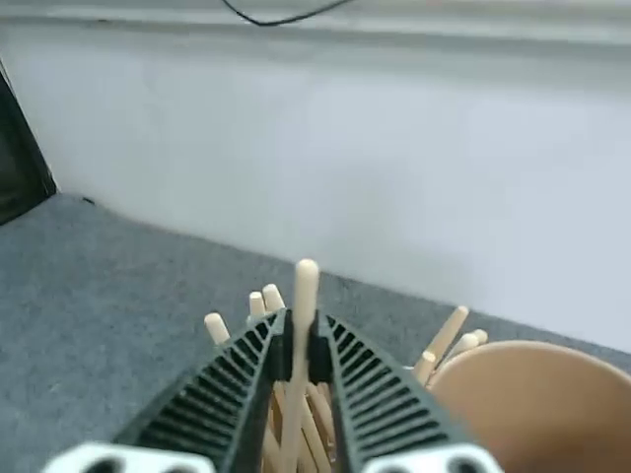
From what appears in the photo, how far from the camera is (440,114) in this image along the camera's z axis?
31.9 centimetres

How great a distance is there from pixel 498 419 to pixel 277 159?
12.01 inches

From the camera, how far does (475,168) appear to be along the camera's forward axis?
33.1cm

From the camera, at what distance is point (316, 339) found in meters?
0.116

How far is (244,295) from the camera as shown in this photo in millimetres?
446

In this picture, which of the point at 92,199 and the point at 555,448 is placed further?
the point at 92,199

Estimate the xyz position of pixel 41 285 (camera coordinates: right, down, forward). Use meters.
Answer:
(-0.304, 0.052, 0.476)

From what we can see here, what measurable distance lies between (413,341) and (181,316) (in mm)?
219

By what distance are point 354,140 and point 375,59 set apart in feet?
0.222

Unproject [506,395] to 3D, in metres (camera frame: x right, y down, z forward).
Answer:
(0.064, 0.056, 0.159)

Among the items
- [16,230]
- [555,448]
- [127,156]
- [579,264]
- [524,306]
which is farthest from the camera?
[16,230]

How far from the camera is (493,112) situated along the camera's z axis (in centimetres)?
30.2

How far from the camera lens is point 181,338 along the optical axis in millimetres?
405

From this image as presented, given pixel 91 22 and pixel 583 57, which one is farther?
pixel 91 22

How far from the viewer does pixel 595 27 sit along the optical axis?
22.9cm

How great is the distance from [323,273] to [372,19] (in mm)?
258

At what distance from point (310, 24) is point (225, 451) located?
0.281 m

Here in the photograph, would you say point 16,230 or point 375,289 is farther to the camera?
point 16,230

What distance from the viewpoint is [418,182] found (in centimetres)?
36.0

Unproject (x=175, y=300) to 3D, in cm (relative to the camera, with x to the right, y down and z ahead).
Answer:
(-15.1, 6.3, 44.6)

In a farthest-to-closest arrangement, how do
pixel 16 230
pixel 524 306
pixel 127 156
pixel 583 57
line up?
1. pixel 16 230
2. pixel 127 156
3. pixel 524 306
4. pixel 583 57

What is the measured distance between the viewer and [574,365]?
0.478 ft

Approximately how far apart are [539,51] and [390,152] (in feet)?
0.407
